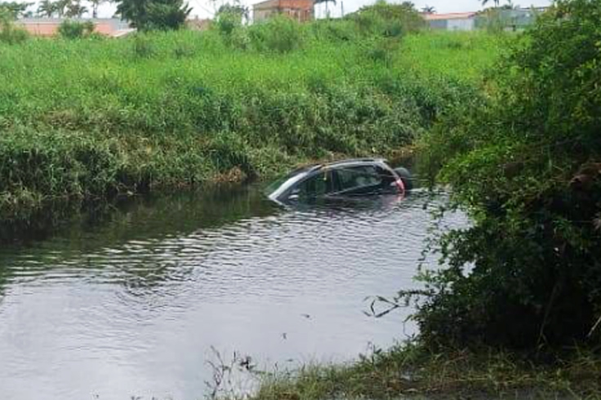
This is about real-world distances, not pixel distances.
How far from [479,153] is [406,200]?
12425mm

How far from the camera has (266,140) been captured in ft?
108

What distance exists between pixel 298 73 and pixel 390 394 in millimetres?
29790

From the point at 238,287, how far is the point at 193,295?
34.4 inches

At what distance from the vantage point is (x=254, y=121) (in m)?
33.2

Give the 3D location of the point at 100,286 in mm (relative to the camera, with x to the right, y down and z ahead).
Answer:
(-3536, 1519, 16419)

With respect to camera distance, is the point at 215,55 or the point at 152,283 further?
the point at 215,55

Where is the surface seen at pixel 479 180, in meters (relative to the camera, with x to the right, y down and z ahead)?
(2.07, -0.22, 10.89)

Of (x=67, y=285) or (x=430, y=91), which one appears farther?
(x=430, y=91)

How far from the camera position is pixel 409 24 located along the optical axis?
194ft

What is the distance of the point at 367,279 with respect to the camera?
16.5m

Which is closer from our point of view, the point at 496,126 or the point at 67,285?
the point at 496,126

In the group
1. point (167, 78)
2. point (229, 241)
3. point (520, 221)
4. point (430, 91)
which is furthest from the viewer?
point (430, 91)

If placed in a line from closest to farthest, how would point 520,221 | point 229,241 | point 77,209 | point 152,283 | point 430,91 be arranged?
point 520,221, point 152,283, point 229,241, point 77,209, point 430,91

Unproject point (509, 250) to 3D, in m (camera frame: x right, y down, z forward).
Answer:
(2.32, 0.56, 10.47)

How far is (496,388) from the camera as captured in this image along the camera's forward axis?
29.9 ft

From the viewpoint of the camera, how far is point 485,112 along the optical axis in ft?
40.2

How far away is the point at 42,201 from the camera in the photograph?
25.8 m

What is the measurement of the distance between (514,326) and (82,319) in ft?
22.1

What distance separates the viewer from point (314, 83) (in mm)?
37716

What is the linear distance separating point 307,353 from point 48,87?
21552 millimetres

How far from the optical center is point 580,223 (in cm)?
1067

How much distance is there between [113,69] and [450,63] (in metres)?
18.7
